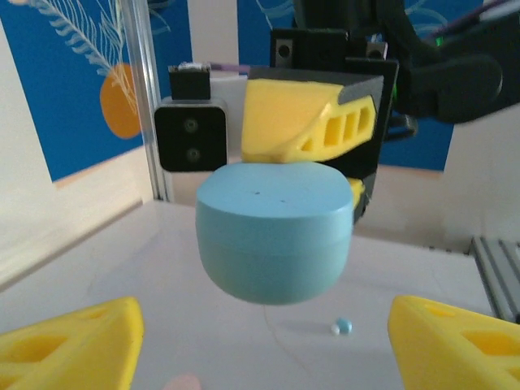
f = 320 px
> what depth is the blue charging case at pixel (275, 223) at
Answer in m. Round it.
It's about 0.07 meters away.
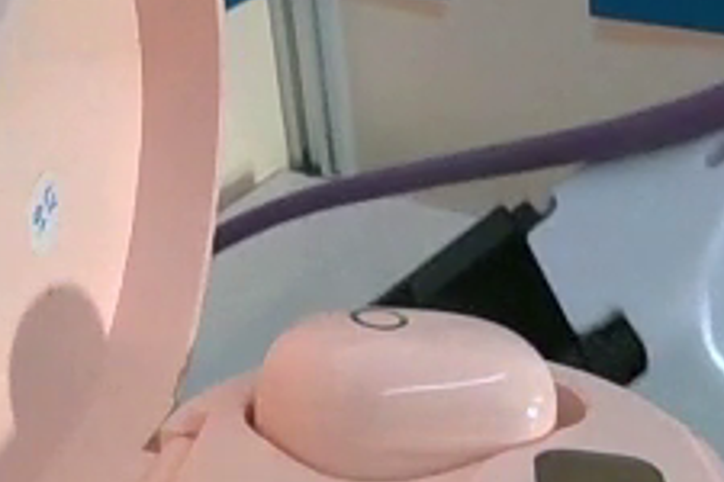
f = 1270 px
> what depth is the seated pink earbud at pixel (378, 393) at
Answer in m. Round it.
It's about 0.08 meters away.
